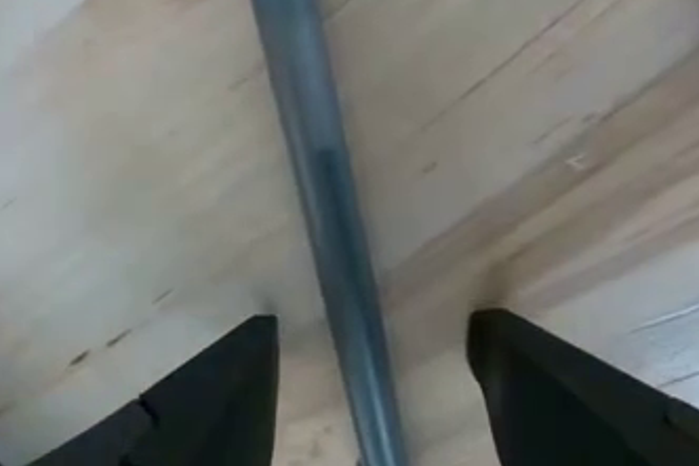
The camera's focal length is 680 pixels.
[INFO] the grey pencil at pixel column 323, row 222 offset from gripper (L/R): left: 0.01m
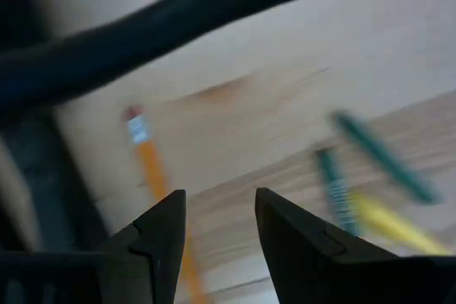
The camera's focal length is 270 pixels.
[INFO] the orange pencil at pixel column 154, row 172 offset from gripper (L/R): left: 0.04m
